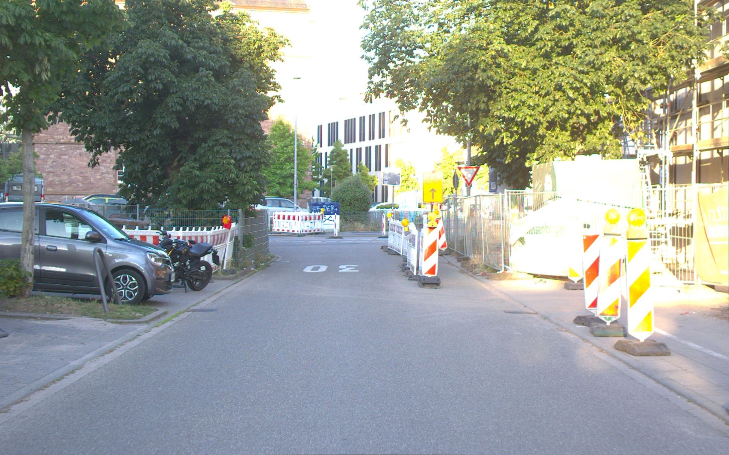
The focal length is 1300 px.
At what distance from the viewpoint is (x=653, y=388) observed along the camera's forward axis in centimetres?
1188

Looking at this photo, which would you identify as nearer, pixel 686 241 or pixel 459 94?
pixel 459 94

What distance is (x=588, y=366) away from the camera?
44.2 feet

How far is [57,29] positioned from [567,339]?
27.7ft

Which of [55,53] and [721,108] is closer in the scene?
[55,53]

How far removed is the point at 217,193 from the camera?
1268 inches

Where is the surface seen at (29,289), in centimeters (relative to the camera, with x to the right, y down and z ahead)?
(-472, 95, 1849)

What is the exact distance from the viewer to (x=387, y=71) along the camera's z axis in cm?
3338

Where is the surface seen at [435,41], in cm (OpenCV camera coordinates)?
(180, -445, 3207)

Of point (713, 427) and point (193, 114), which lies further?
point (193, 114)

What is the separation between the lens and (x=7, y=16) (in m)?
16.9

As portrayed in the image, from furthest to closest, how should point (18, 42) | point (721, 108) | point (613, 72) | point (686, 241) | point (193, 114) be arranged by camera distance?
point (686, 241)
point (721, 108)
point (193, 114)
point (613, 72)
point (18, 42)

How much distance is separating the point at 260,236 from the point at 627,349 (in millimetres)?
19285

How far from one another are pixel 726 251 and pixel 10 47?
12808 millimetres

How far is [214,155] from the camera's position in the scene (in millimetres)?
33171

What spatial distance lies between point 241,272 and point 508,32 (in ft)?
27.6

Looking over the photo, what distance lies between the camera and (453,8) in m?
33.8

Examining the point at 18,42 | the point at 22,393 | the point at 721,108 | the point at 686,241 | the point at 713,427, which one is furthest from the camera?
the point at 686,241

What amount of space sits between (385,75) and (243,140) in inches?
161

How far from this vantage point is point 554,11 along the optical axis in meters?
32.5

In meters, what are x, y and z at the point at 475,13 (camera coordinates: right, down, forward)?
(2.81, -5.16, 32.15)

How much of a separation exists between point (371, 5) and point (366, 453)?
86.6 ft

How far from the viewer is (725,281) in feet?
76.9
